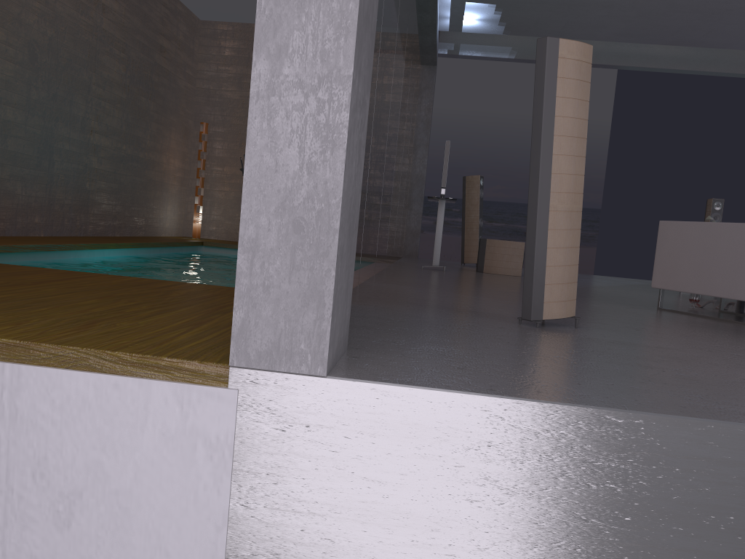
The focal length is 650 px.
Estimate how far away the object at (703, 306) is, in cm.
592.4
